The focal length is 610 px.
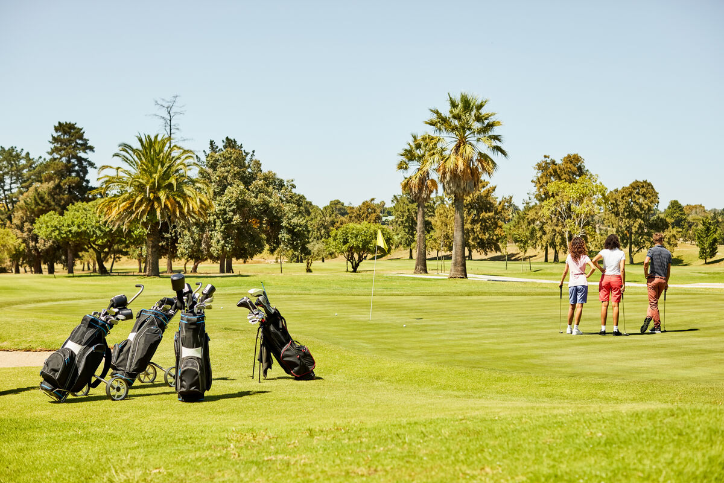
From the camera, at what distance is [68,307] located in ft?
91.4

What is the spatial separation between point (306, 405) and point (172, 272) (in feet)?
224

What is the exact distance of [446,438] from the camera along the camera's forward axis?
578cm

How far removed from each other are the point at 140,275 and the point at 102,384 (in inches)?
1853

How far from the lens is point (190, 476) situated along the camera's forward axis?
5.41 meters

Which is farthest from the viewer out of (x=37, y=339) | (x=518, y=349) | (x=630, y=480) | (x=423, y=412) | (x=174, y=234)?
(x=174, y=234)

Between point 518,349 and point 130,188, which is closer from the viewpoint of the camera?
point 518,349

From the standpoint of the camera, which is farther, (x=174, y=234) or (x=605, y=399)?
(x=174, y=234)

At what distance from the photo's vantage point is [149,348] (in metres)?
9.82

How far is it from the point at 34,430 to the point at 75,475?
2.01 meters

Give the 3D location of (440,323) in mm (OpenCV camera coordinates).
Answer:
(2540, 2658, 19797)

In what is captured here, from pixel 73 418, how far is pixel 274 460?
3.92 metres

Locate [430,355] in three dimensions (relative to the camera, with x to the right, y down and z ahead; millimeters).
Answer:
(1560, 2590, 13867)

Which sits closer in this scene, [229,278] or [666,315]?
[666,315]

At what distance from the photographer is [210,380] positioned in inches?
369

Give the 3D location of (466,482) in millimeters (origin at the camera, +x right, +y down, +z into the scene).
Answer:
(784, 1800, 4559)

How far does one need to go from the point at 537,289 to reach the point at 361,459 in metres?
35.2

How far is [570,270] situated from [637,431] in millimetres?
11317

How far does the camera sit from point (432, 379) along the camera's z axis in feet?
37.0

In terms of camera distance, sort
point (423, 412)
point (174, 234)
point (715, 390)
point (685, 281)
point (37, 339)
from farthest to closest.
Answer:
point (174, 234) > point (685, 281) > point (37, 339) > point (715, 390) > point (423, 412)

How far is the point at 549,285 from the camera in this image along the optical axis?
138 feet

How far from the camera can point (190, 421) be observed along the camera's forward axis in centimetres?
767

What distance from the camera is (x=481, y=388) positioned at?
1043 centimetres
